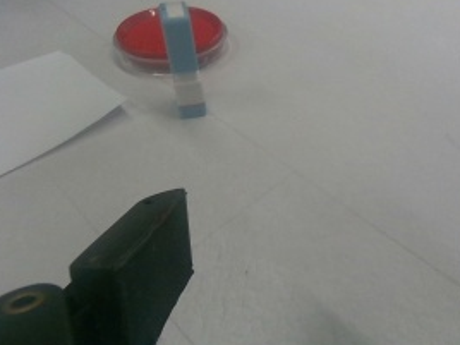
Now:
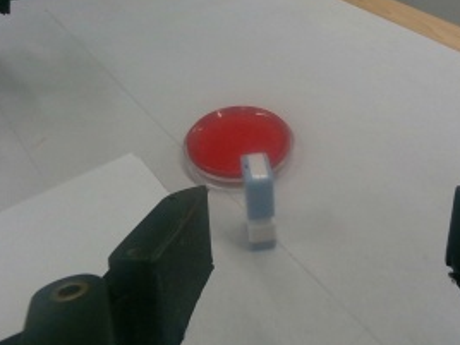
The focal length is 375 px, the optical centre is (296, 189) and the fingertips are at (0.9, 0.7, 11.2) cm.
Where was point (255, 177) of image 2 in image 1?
[172, 16]
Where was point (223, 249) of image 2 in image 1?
[153, 119]
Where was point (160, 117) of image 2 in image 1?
[88, 21]
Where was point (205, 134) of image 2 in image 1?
[135, 29]
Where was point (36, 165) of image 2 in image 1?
out of view
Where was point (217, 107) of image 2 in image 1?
[147, 7]
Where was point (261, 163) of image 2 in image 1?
[179, 5]
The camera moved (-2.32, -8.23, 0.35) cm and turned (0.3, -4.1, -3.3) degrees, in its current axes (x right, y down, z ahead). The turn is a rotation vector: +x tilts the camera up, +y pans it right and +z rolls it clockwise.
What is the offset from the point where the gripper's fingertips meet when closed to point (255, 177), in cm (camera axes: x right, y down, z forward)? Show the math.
Match in image 1: (172, 16)
Lens distortion: small
Corrected for the turn = (172, 16) rotated by (-0.3, 4.1, 3.3) degrees = (211, 16)
Parallax in y = 16 - 177 = -161 px
Pixels from centre = 16 - 189 = -173 px
Depth = (focal length × move down - pixels from centre × move ahead) / parallax = (375 × (-8.23) - (-173) × 0.35) / (-161) = (-3086.25 - (-60.55)) / (-161) = -3025.7 / (-161) = 18.8 cm
Right of the camera = (x - centre x) × depth / focal length = (255 - 296) × 18.8 / 375 = -2.1 cm
Down from the camera = (y - centre y) × depth / focal length = (177 - 189) × 18.8 / 375 = -0.6 cm
From the fingertips = (right, down, depth) - fingertips = (-2.1, -0.6, 18.8) - (0.9, 0.7, 11.2) = (-3.0, -1.3, 7.6) cm
If I closed now, would that point be between the fingertips? no
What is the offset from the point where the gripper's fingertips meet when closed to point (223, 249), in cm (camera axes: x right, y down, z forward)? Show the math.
Match in image 1: (153, 119)
Lens distortion: small
Corrected for the turn = (153, 119) rotated by (-0.3, 4.1, 3.3) degrees = (187, 116)
Parallax in y = 116 - 249 = -133 px
Pixels from centre = 116 - 189 = -73 px
Depth = (focal length × move down - pixels from centre × move ahead) / parallax = (375 × (-8.23) - (-73) × 0.35) / (-133) = (-3086.25 - (-25.55)) / (-133) = -3060.7 / (-133) = 23.0 cm
Right of the camera = (x - centre x) × depth / focal length = (223 - 296) × 23.0 / 375 = -4.5 cm
Down from the camera = (y - centre y) × depth / focal length = (249 - 189) × 23.0 / 375 = 3.7 cm
From the fingertips = (right, down, depth) - fingertips = (-4.5, 3.7, 23.0) - (0.9, 0.7, 11.2) = (-5.4, 3.0, 11.8) cm
If I closed now, would that point be between the fingertips? no
